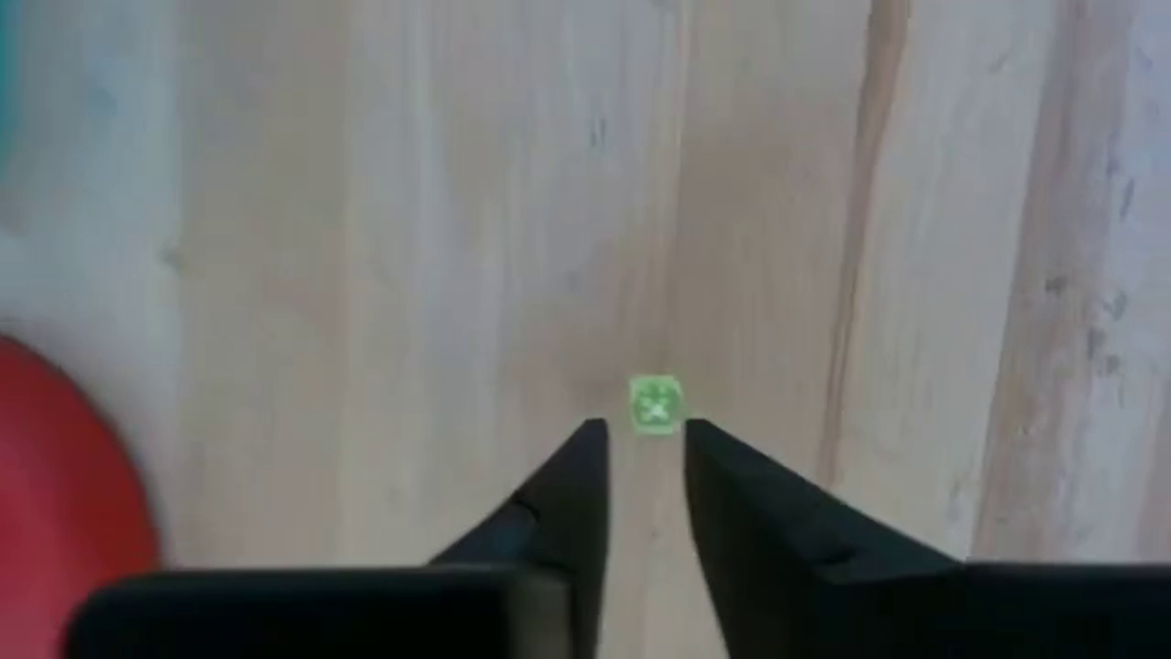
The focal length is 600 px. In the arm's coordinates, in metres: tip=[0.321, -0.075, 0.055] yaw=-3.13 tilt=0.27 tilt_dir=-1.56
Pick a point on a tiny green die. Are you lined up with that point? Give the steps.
Tiny green die: pixel (654, 403)
Spot straight below the gripper: (626, 387)
Gap right in the image ≈ 0.008 m
Gap up in the image ≈ -0.004 m
Image right, in the arm's axes = (cos(yaw), sin(yaw)) = (cos(-3.13), sin(-3.13)) = (-1.000, -0.012)
Image up, in the arm's axes = (-sin(yaw), cos(yaw)) = (0.012, -1.000)
Move = gap right × image right + gap up × image up = 0.008 × (-1.000, -0.012) + (-0.004) × (0.012, -1.000) = (-0.008, 0.004) m
New position = tip + move = (0.321, -0.075) + (-0.008, 0.004) = (0.313, -0.071) m
Distance to move = √((-0.008)² + 0.004²) = 0.009 m
Lined up (within 0.02 m)? 0.009 < 0.02, so yes
